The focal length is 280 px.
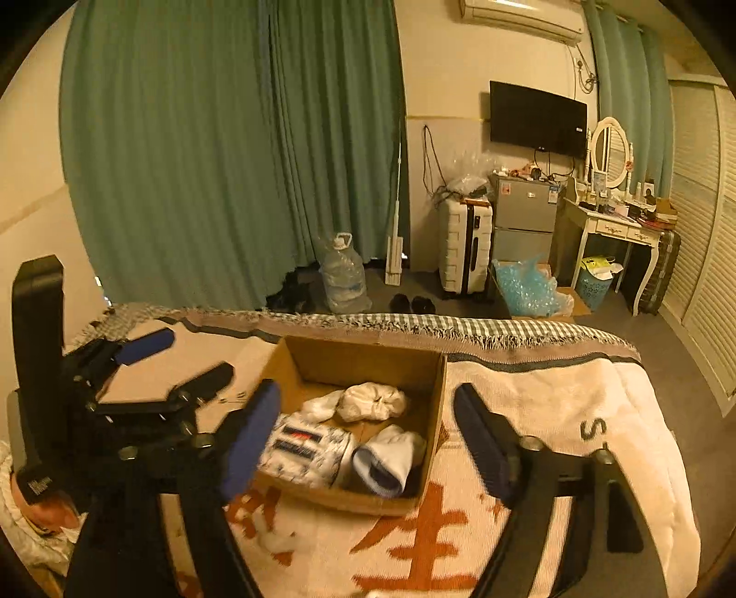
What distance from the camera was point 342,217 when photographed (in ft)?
6.755

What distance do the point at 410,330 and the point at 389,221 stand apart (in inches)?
63.89

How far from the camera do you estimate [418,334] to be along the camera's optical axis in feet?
1.688

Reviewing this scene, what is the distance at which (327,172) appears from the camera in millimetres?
1895

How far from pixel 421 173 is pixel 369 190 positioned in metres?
0.410

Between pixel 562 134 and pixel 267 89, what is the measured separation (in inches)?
80.96

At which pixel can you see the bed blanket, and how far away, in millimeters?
(543,414), 341 millimeters

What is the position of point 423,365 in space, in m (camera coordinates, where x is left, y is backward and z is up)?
(-0.073, -0.354, -0.073)

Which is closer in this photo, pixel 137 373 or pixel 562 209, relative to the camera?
pixel 137 373

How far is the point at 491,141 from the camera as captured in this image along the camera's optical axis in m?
1.498

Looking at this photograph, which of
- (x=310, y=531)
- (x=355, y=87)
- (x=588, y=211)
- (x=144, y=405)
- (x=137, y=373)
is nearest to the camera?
(x=144, y=405)

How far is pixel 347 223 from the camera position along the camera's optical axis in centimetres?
209.4

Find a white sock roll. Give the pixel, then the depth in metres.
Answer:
[391,458], 0.239 metres

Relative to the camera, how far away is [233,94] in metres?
1.175

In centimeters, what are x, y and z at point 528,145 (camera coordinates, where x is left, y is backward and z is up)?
(-105.5, -140.6, 106.7)

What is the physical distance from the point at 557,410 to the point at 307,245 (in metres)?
2.124

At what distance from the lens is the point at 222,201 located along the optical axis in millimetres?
1308

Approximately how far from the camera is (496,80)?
1239mm

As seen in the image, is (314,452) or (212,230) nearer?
(314,452)
